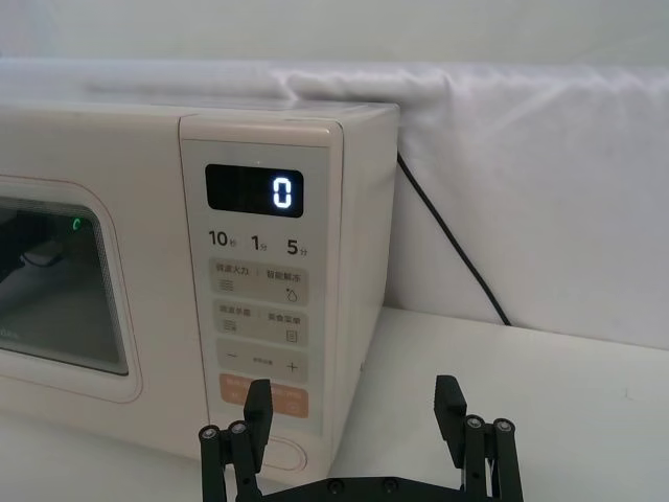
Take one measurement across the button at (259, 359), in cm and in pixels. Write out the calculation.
Physical span ≈ 5.7 cm
Edge pixels: (218, 352), (307, 368)
Span in the image = √((307 − 218)² + (368 − 352)²) = 90 px
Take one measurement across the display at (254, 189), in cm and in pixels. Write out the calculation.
Physical span ≈ 2.3 cm
Edge pixels: (252, 212), (256, 168)
Span in the image = √((256 − 252)² + (212 − 168)²) = 44 px
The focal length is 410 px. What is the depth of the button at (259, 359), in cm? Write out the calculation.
Depth = focal length × physical span / span in the image = 410 × 5.7 / 90 = 26.0 cm
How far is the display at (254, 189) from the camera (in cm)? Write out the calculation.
Depth = focal length × physical span / span in the image = 410 × 2.3 / 44 = 21.4 cm
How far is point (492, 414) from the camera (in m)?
0.373
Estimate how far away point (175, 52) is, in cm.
60.5
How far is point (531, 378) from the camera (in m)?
0.423
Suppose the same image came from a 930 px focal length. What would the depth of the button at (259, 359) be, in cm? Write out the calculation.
Depth = focal length × physical span / span in the image = 930 × 5.7 / 90 = 58.9 cm
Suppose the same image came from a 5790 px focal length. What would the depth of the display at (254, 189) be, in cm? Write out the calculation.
Depth = focal length × physical span / span in the image = 5790 × 2.3 / 44 = 302.7 cm
